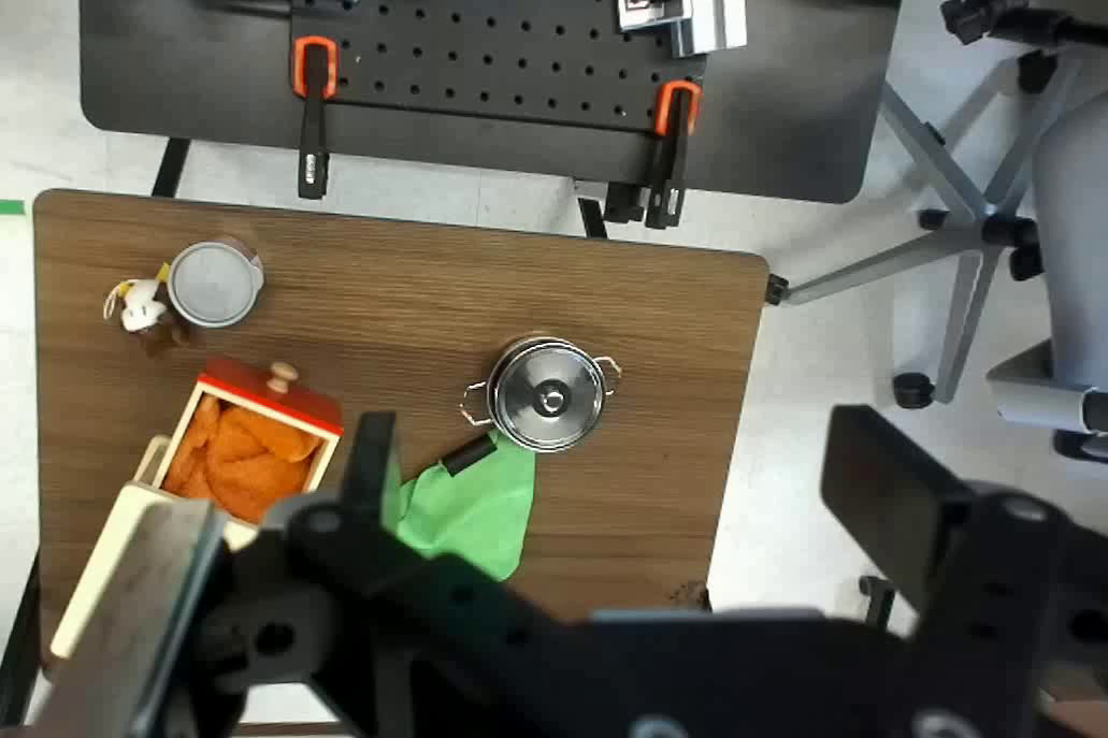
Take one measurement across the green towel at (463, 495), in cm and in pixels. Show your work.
True size ≈ 11.0 cm
Endpoints: (415, 479), (527, 516)
Apparent size = √((527 − 415)² + (516 − 479)²) = 118 px
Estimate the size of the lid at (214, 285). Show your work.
True size ≈ 6.5 cm
Endpoints: (172, 265), (252, 303)
Apparent size = √((252 − 172)² + (303 − 265)²) = 89 px
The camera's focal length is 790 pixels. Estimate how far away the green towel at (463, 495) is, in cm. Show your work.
Distance = focal length × true size ÷ apparent size = 790 × 11.0 ÷ 118 = 73.6 cm
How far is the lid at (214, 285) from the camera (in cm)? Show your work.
Distance = focal length × true size ÷ apparent size = 790 × 6.5 ÷ 89 = 57.7 cm
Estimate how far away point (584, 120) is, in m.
0.58
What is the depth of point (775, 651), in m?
0.09
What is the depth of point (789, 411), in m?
1.55
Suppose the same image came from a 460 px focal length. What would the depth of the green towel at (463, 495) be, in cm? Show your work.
Distance = focal length × true size ÷ apparent size = 460 × 11.0 ÷ 118 = 42.9 cm
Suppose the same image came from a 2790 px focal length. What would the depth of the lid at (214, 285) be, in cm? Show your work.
Distance = focal length × true size ÷ apparent size = 2790 × 6.5 ÷ 89 = 203.8 cm
